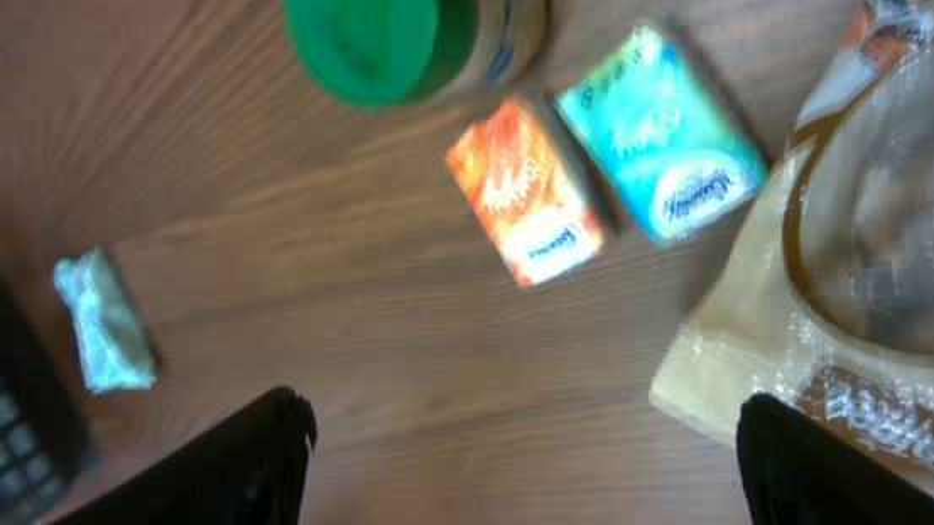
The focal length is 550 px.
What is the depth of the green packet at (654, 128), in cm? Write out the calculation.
True size ≈ 7.2 cm
Opposite edges: (605, 62), (719, 216)
Size in pixels = √((719 - 605)² + (216 - 62)²) = 192 px
Distance = focal length · true size / size in pixels = 550 · 7.2 / 192 = 20.6 cm
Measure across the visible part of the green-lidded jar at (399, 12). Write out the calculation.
True size ≈ 10.0 cm
Opposite edges: (286, 12), (546, 12)
Size in pixels = 546 - 286 = 260 px
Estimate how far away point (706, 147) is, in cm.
19.6
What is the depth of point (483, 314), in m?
0.306
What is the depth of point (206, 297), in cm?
42.5
